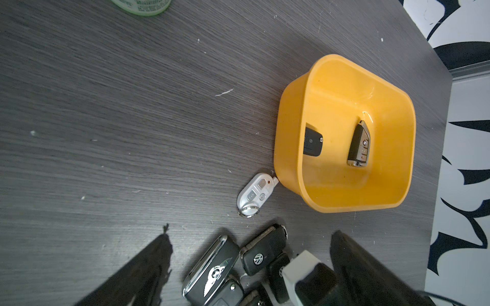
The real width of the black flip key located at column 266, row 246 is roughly 3.5 cm.
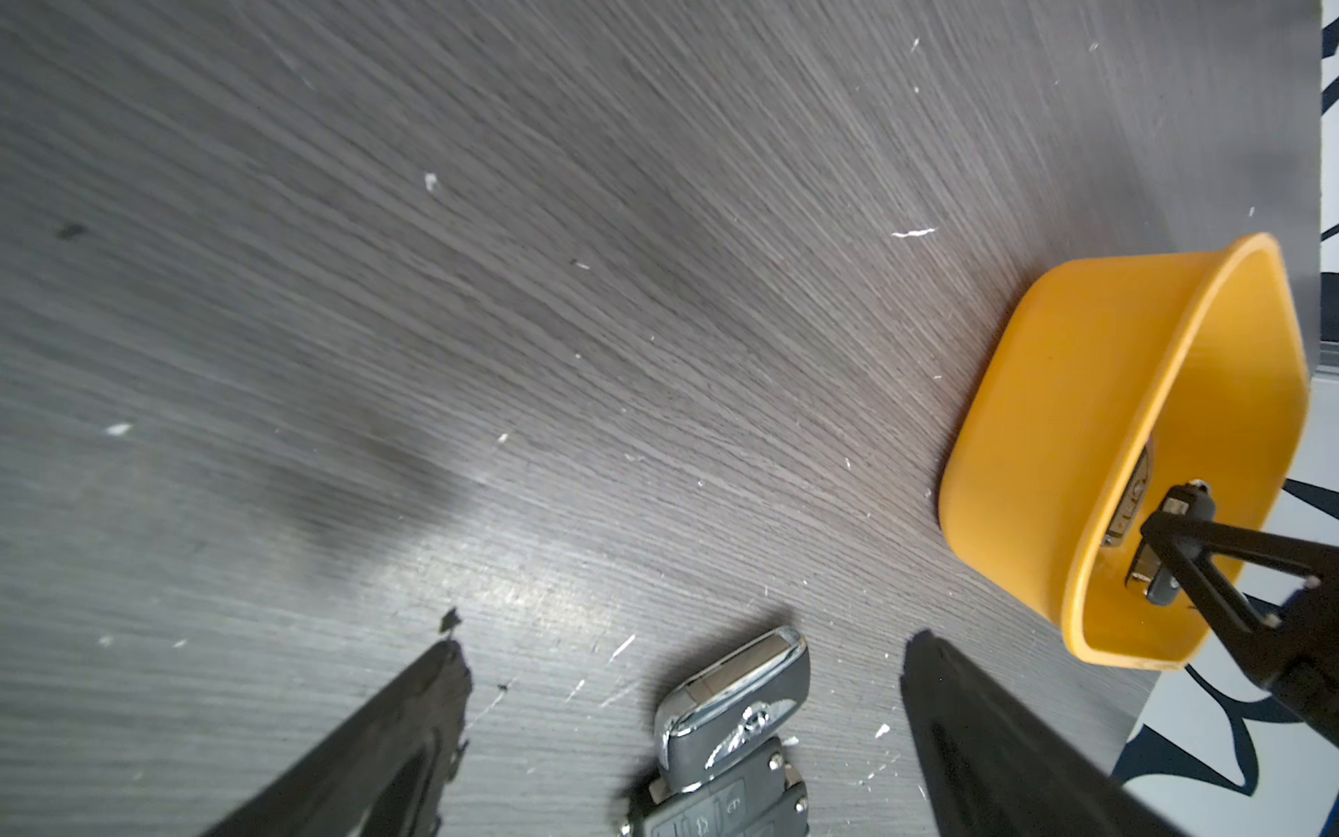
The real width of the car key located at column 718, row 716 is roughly 3.4 cm.
